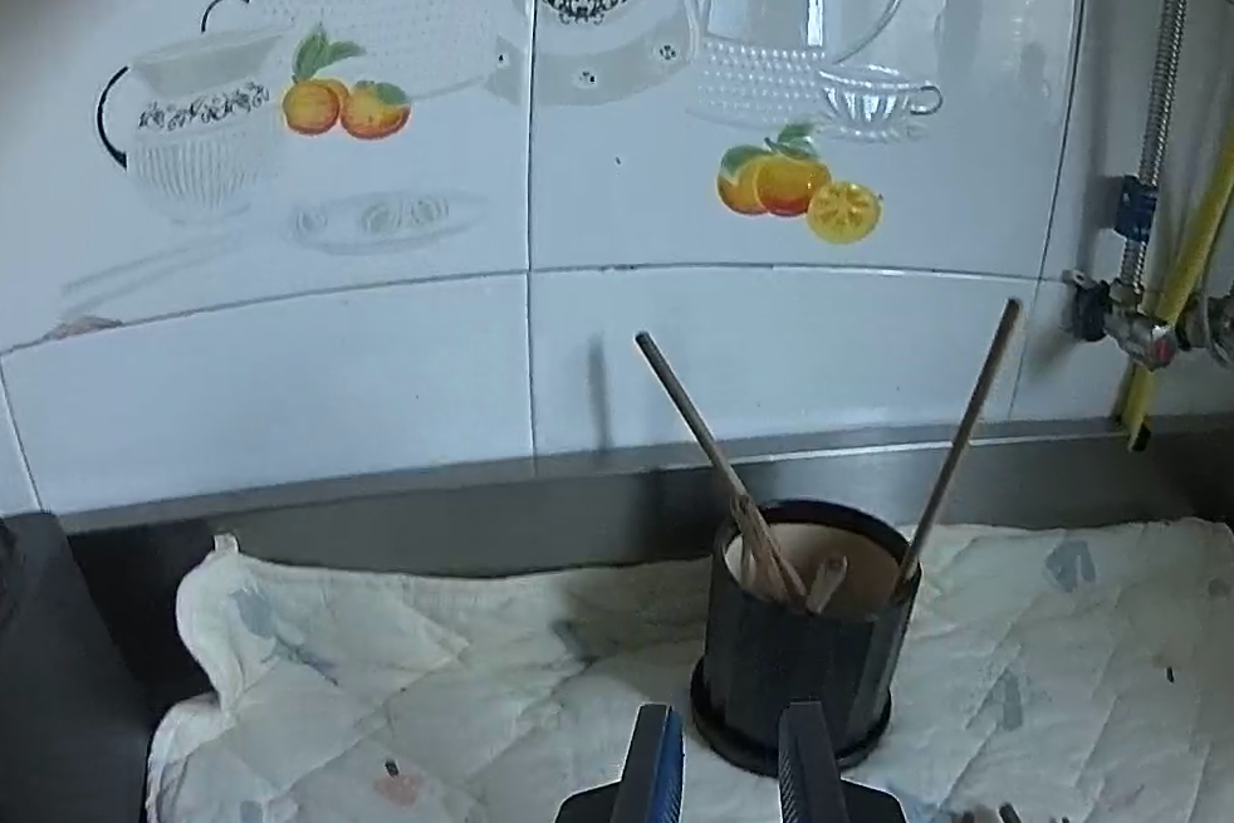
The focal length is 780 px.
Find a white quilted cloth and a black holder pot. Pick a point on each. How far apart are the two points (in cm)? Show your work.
White quilted cloth: pixel (391, 736), depth ≈ 38.8 cm
Black holder pot: pixel (768, 657), depth ≈ 36.7 cm
Difference across the image ≈ 21.3 cm
Depth difference = 38.8 - 36.7 = 2.1 cm
Distance = sqrt(difference across the image^2 + depth difference^2) = sqrt(21.3^2 + 2.1^2) = 21.4 cm
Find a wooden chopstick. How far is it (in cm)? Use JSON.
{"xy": [984, 385], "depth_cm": 32.2}
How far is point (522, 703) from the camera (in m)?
0.424
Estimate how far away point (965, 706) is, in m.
0.450
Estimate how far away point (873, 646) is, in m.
0.361
